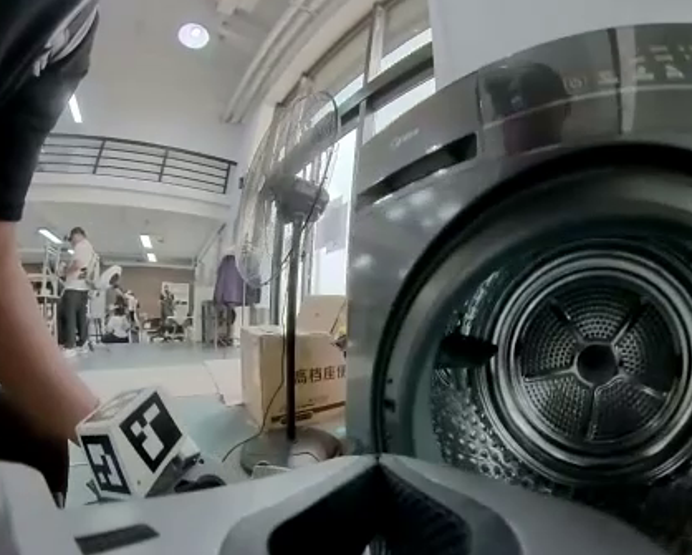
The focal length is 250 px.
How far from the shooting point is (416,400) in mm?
261

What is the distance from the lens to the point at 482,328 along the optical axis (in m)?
0.57

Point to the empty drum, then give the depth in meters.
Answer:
(596, 355), 0.378 meters

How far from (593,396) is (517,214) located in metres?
0.55

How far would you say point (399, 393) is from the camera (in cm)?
26.3

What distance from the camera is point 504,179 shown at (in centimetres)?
18.0

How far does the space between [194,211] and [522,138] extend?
4852 millimetres

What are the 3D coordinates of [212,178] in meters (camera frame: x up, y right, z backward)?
(1.761, -2.288, -4.118)

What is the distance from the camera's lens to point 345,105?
2508mm

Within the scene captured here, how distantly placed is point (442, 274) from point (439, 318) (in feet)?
0.15

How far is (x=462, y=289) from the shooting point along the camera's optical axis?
8.69 inches

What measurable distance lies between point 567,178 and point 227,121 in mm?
5338

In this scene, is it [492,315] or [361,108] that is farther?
[361,108]

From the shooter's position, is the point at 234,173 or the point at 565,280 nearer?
the point at 565,280

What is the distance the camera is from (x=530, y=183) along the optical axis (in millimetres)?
169

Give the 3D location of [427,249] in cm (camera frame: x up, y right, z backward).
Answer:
(3.0, 8.0, -24.1)

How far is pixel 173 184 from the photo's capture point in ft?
12.75
